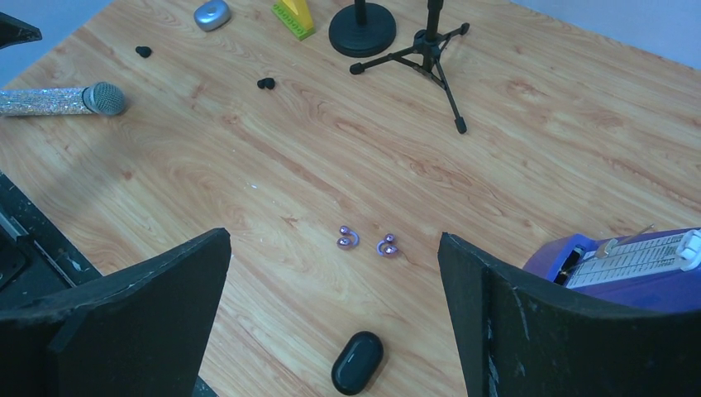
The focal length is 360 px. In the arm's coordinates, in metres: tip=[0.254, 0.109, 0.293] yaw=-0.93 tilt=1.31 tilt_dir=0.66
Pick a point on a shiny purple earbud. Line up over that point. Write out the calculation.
Shiny purple earbud: at (346, 243)
Where the gripper would land: (365, 316)
Error right in the picture ≈ -0.021 m
Error up in the picture ≈ 0.084 m
Picture right, in the arm's axes = (cos(yaw), sin(yaw)) = (cos(-0.93), sin(-0.93)) = (0.598, -0.802)
Picture up, in the arm's axes = (-sin(yaw), cos(yaw)) = (0.802, 0.598)
Move = error right × picture right + error up × picture up = -0.021 × (0.598, -0.802) + 0.084 × (0.802, 0.598) = (0.055, 0.067) m
Goal = tip + move = (0.254, 0.109) + (0.055, 0.067) = (0.309, 0.176) m
Distance to move = √(0.055² + 0.067²) = 0.087 m
Lined up before moving (within 0.02 m)? 0.087 ≥ 0.02, so no
